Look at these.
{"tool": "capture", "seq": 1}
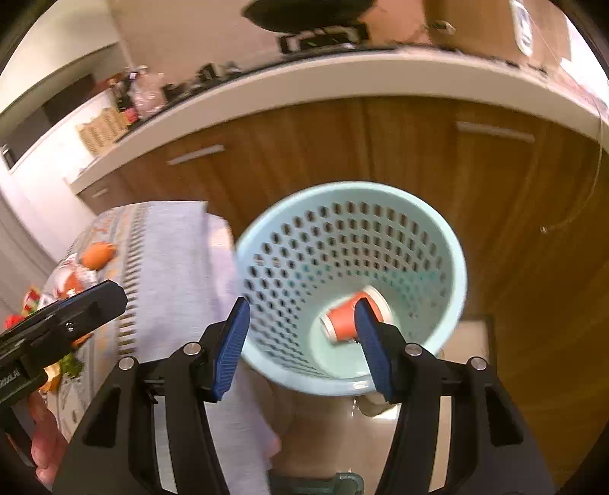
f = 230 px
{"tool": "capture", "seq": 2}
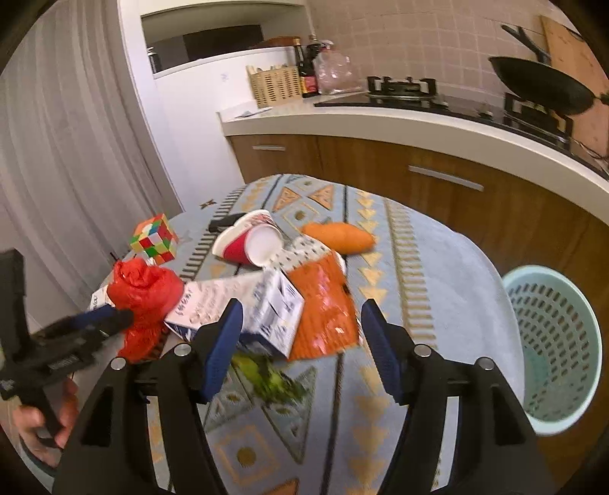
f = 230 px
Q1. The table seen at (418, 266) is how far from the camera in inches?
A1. 9 inches

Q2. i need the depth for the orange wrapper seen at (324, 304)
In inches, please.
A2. 8 inches

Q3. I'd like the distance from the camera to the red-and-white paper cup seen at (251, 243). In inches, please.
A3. 10 inches

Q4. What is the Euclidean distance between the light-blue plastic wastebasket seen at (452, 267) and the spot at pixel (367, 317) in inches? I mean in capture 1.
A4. 6 inches

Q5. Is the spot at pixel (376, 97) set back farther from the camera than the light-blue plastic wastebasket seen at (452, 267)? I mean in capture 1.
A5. yes

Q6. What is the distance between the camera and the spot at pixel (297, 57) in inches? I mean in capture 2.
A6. 28 inches

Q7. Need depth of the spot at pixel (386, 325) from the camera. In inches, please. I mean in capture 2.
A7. 4 inches

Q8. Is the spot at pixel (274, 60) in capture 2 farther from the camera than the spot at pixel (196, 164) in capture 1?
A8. yes

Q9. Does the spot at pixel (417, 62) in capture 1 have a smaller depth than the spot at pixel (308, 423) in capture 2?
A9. no

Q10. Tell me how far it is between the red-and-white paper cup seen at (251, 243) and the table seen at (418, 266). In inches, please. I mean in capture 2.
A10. 7 inches

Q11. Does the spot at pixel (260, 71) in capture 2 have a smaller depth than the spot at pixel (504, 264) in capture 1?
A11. no

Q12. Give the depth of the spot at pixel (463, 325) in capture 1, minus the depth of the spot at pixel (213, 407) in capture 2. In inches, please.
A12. 20 inches

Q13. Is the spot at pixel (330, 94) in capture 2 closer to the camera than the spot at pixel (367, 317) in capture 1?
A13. no

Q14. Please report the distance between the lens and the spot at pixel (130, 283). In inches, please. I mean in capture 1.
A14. 9 inches

